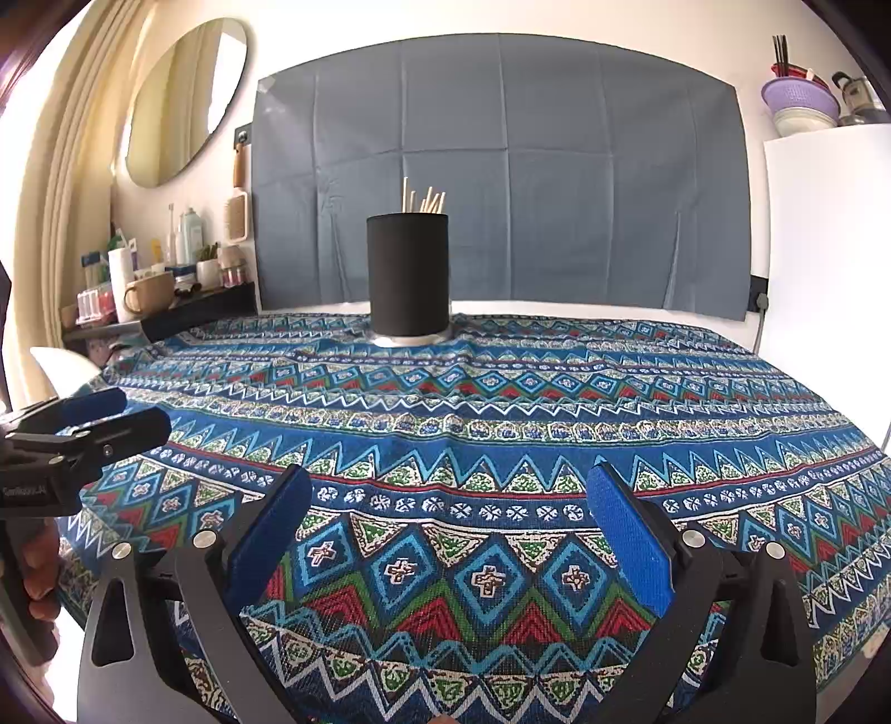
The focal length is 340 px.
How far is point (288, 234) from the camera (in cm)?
67.4
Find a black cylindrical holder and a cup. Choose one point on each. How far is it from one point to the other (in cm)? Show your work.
Black cylindrical holder: pixel (406, 245), depth ≈ 38.9 cm
Cup: pixel (159, 297), depth ≈ 45.1 cm
Difference across the image ≈ 47.3 cm
Depth difference = 45.1 − 38.9 = 6.2 cm
Distance = √(difference across the image² + depth difference²) = √(47.3² + 6.2²) = 47.7 cm
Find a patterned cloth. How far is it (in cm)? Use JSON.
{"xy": [446, 574], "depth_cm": 12.6}
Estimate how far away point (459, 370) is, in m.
0.329
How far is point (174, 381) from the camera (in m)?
0.325
